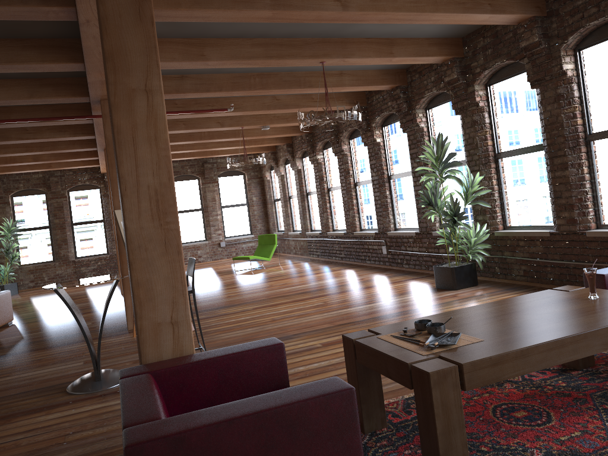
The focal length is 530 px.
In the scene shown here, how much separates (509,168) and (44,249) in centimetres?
1313

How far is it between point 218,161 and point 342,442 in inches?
599

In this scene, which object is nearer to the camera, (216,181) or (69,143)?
(69,143)

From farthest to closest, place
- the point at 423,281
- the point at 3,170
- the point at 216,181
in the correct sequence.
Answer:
the point at 216,181 > the point at 3,170 > the point at 423,281

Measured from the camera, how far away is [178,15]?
4592 millimetres

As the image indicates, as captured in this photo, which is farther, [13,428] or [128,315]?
[128,315]

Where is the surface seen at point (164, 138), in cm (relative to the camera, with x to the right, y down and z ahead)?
(-78, -36, 293)

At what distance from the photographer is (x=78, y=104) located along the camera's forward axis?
825cm

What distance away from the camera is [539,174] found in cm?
652

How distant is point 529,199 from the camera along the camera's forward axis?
6.72 m

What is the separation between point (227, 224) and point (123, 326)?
976 cm

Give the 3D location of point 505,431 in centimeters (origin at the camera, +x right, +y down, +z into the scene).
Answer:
(106, 119, 275)

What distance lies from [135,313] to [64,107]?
6388mm

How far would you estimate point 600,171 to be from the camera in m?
5.72

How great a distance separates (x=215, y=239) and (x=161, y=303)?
13.9 metres

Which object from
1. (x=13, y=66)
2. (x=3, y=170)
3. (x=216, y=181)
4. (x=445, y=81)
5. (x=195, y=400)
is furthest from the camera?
(x=216, y=181)

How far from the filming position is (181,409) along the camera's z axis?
105 inches

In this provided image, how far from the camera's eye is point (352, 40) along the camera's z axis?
21.9 ft

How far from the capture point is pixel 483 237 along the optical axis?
711 cm

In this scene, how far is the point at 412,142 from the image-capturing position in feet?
28.8

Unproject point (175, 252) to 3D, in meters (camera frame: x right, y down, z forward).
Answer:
(-0.71, 0.27, 2.92)

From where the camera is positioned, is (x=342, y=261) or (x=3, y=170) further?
(x=3, y=170)

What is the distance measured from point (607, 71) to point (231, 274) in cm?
902
